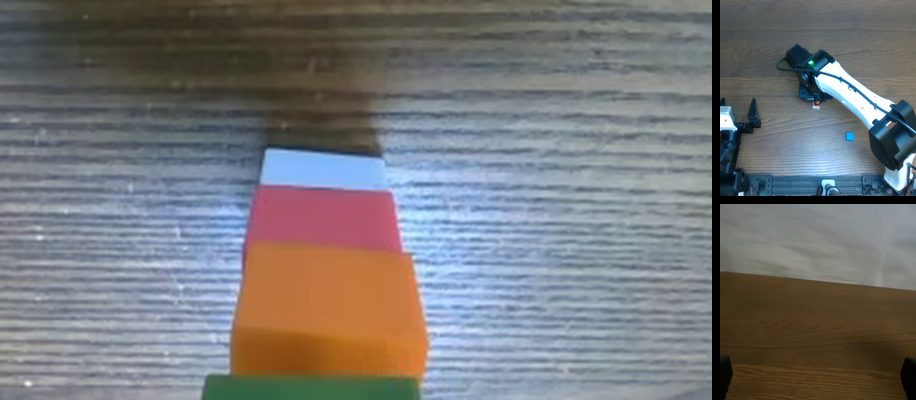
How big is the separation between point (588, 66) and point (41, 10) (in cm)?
11.2

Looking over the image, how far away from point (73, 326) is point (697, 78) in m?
0.151

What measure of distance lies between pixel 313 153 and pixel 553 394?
0.087 m

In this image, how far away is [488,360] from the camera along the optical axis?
0.200 meters

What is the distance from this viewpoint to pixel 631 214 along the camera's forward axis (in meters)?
0.186

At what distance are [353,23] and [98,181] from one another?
6.5cm

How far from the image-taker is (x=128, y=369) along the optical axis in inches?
7.78

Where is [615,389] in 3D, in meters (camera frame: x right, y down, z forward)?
(0.064, 0.047, 0.204)

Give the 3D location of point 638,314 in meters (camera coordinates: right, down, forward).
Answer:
(0.067, 0.027, 0.196)

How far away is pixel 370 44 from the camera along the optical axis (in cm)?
16.9

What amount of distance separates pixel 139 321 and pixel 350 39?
0.084m

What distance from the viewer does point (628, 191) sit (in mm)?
184

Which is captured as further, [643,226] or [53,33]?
[643,226]

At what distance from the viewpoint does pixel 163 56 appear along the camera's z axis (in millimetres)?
168

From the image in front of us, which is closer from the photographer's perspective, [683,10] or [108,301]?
[683,10]

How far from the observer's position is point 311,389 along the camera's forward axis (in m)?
0.097

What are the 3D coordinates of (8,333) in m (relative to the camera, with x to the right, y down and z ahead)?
(-0.085, 0.033, 0.193)

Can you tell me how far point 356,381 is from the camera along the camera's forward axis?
0.098m

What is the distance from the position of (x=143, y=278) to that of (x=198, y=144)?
0.036 meters

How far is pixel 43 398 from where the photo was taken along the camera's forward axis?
20.1 cm
